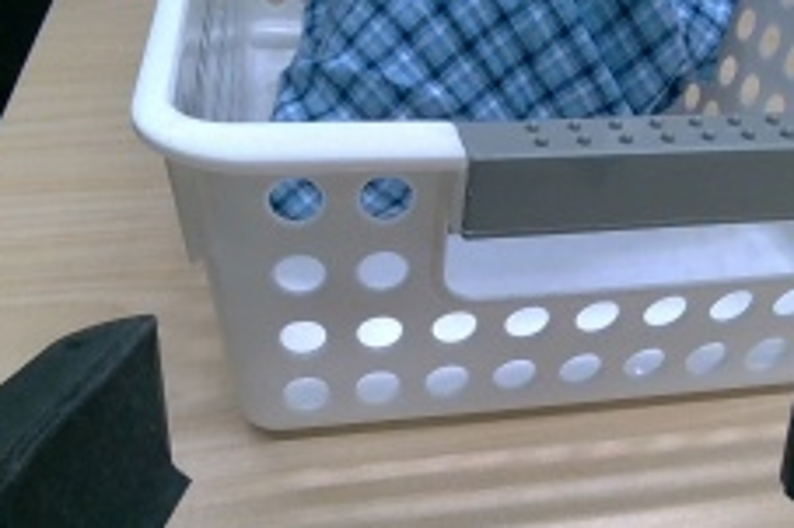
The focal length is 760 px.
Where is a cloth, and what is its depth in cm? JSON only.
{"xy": [494, 12], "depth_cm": 17.9}
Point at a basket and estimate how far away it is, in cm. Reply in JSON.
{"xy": [603, 257], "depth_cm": 21.2}
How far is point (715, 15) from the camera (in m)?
0.206
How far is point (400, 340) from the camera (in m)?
0.142
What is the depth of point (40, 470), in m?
0.066
